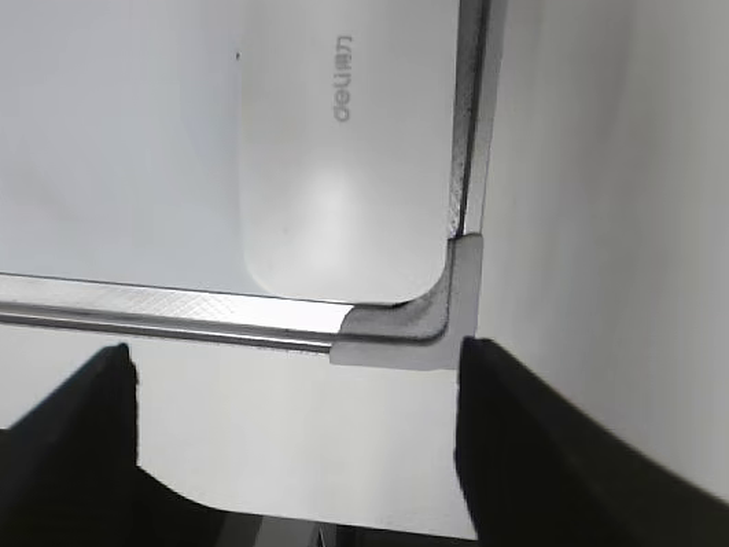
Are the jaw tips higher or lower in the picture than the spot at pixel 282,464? higher
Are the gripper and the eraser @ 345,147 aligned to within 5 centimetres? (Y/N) Y
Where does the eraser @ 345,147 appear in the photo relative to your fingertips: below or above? above
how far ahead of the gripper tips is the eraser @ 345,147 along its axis 8.5 centimetres
